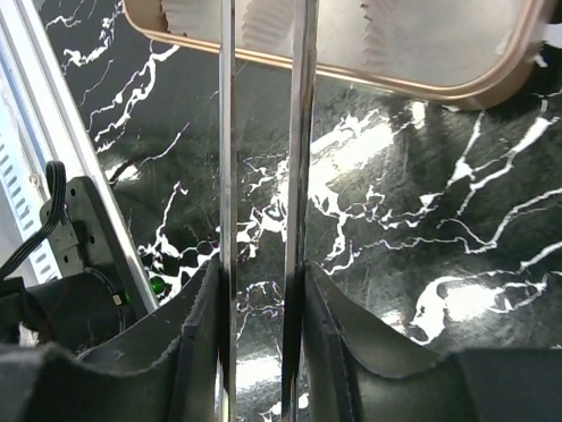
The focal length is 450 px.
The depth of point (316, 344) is 3.6in.
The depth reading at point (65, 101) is 13.4in.
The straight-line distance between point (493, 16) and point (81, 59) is 11.0in.
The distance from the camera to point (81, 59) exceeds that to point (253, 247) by 2.3in.
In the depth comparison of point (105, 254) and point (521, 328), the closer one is point (521, 328).
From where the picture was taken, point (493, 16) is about 7.3in away.
